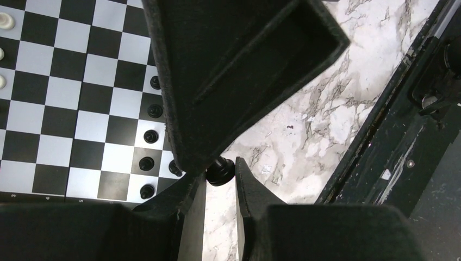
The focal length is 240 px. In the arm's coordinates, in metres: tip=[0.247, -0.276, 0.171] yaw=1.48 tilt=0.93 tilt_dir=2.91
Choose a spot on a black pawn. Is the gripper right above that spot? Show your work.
Black pawn: at (148, 190)
Where the gripper would land: (221, 163)
Offset right in the image ≈ -0.066 m
Offset up in the image ≈ -0.041 m
Image right, in the arm's axes = (cos(yaw), sin(yaw)) = (cos(1.48), sin(1.48)) = (0.091, 0.996)
Image up, in the arm's axes = (-sin(yaw), cos(yaw)) = (-0.996, 0.091)
Move = offset right × image right + offset up × image up = -0.066 × (0.091, 0.996) + (-0.041) × (-0.996, 0.091) = (0.035, -0.069) m
New position = tip + move = (0.247, -0.276) + (0.035, -0.069) = (0.282, -0.345) m
Distance to move = √(0.035² + (-0.069)²) = 0.077 m
Lined up (within 0.02 m)? 0.077 ≥ 0.02, so no
